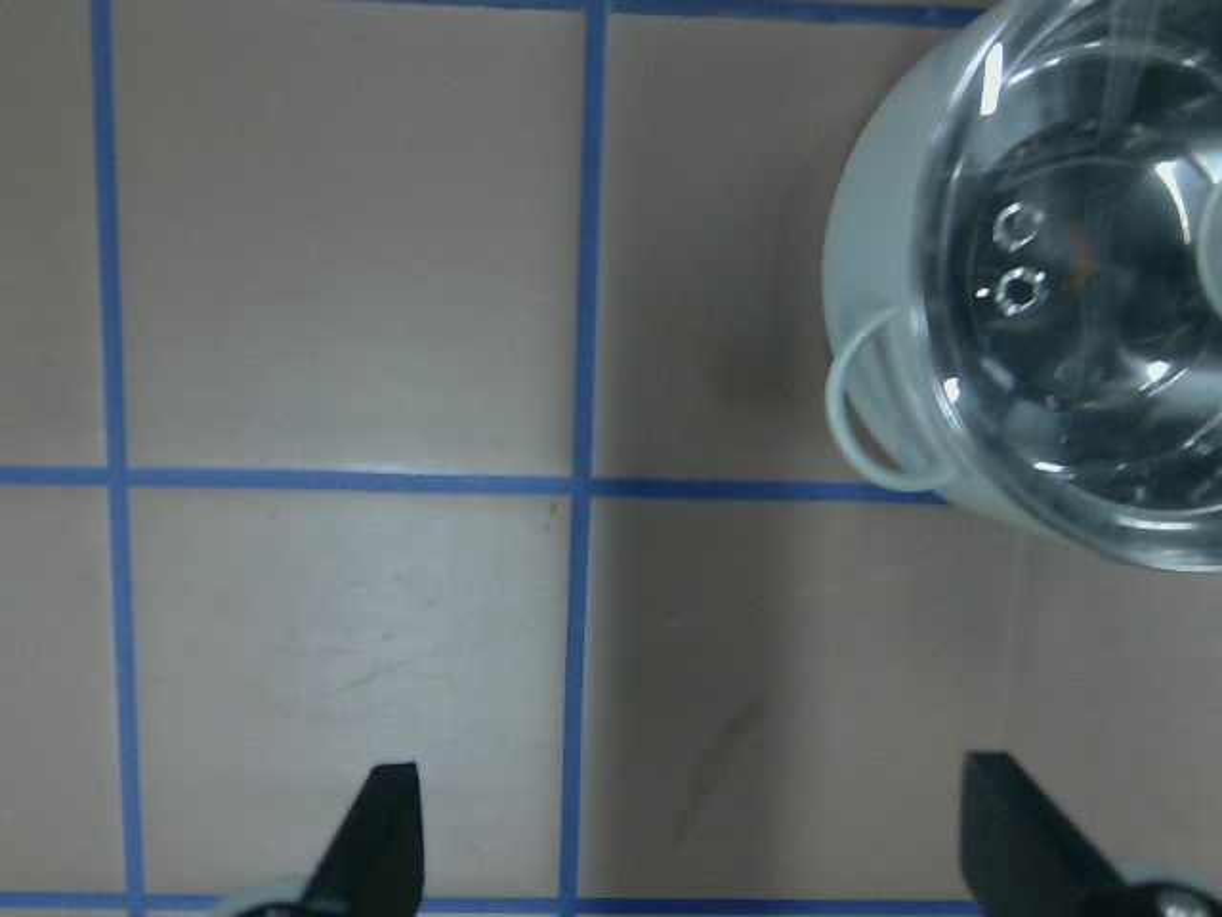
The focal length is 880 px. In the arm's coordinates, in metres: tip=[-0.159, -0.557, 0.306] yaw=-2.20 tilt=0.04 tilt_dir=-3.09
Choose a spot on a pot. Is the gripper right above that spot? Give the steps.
Pot: pixel (900, 230)
Spot straight below the gripper: (625, 491)
Offset right in the picture ≈ 0.100 m
Offset up in the picture ≈ 0.119 m
Picture right, in the arm's axes = (cos(yaw), sin(yaw)) = (cos(-2.20), sin(-2.20)) = (-0.589, -0.808)
Picture up, in the arm's axes = (-sin(yaw), cos(yaw)) = (0.808, -0.589)
Move = offset right × picture right + offset up × picture up = 0.100 × (-0.589, -0.808) + 0.119 × (0.808, -0.589) = (0.037, -0.151) m
New position = tip + move = (-0.159, -0.557) + (0.037, -0.151) = (-0.122, -0.708) m
Distance to move = √(0.037² + (-0.151)²) = 0.155 m
Lined up (within 0.02 m)? 0.155 ≥ 0.02, so no
